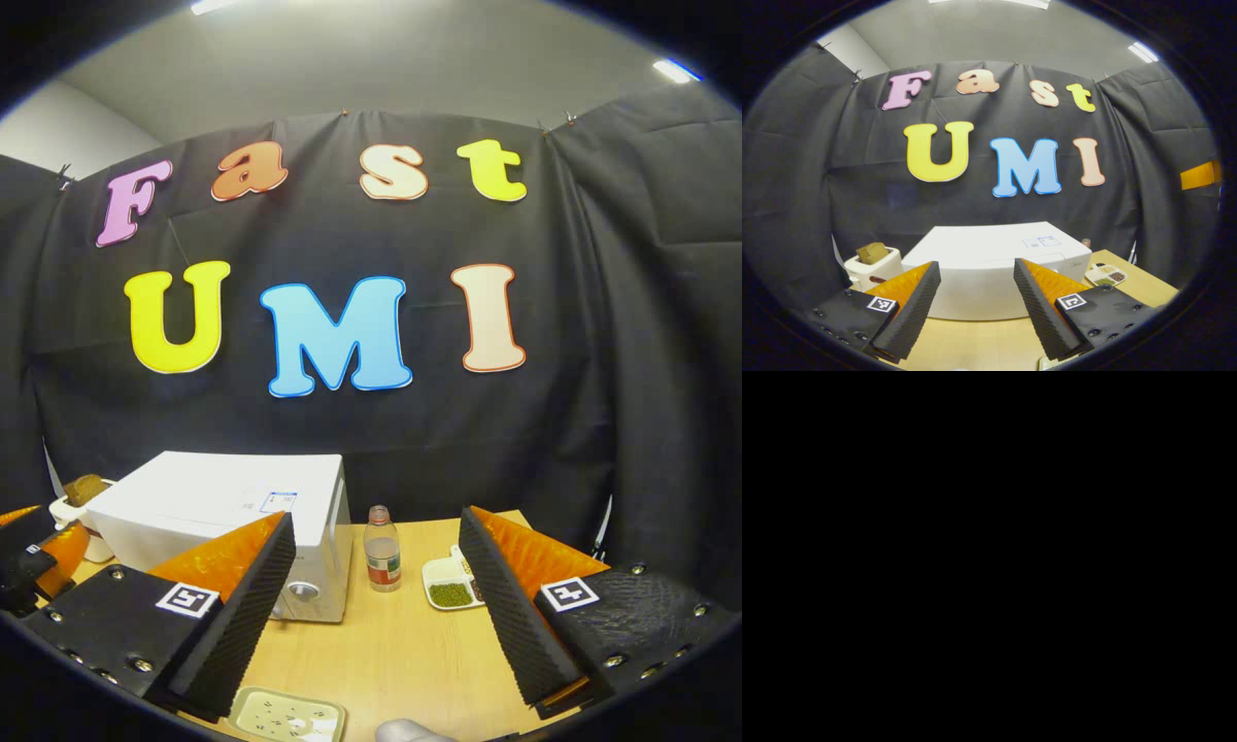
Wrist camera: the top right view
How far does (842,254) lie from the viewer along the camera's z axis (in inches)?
22.36

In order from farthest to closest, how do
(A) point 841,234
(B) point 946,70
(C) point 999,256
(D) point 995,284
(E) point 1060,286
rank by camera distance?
(B) point 946,70
(A) point 841,234
(C) point 999,256
(D) point 995,284
(E) point 1060,286

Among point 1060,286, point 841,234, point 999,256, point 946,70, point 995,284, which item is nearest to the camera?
point 1060,286

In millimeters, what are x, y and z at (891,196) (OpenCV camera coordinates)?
(-453, 58, 664)

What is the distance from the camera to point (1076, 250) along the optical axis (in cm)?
32.4

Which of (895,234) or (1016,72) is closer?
(895,234)

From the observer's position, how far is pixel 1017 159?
77.8 centimetres

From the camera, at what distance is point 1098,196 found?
80.3cm

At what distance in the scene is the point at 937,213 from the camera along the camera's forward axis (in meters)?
0.703

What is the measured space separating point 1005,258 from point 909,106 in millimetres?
921

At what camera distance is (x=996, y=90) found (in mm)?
811

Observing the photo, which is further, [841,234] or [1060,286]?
[841,234]

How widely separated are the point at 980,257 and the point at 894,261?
372 mm

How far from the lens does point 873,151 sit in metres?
0.665

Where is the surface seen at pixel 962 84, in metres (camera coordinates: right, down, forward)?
(-0.147, -0.686, 0.797)

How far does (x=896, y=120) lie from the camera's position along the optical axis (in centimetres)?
71.2

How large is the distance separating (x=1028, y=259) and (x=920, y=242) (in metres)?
0.296

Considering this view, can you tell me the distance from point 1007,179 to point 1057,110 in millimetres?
588

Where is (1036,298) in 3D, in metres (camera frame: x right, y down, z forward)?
(0.032, 0.079, 0.077)

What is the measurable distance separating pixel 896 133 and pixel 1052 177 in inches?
32.88

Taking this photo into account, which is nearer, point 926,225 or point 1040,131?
point 926,225

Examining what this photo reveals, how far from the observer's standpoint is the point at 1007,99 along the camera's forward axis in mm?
811

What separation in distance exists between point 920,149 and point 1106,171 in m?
1.064
